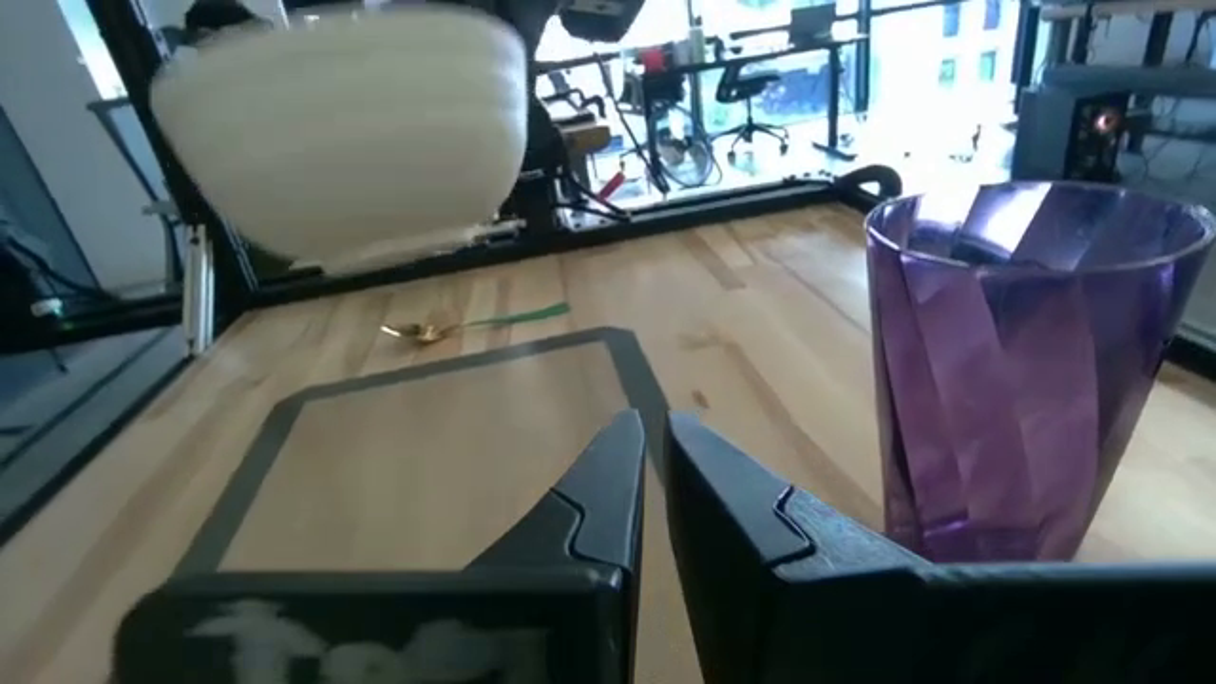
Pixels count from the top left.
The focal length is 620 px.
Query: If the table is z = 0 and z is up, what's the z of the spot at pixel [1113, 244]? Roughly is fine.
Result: About 14 cm.
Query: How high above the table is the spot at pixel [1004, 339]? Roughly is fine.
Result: About 14 cm.
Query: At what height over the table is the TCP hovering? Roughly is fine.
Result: About 16 cm.
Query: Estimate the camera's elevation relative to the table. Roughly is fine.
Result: About 23 cm.
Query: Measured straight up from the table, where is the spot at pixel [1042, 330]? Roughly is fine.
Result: About 14 cm.
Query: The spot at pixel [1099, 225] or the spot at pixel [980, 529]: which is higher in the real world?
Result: The spot at pixel [1099, 225].
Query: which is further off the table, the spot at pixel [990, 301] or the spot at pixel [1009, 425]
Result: The spot at pixel [990, 301].
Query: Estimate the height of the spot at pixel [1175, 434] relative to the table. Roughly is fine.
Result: About 0 cm.
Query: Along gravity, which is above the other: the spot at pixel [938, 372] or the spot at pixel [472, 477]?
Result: The spot at pixel [938, 372].
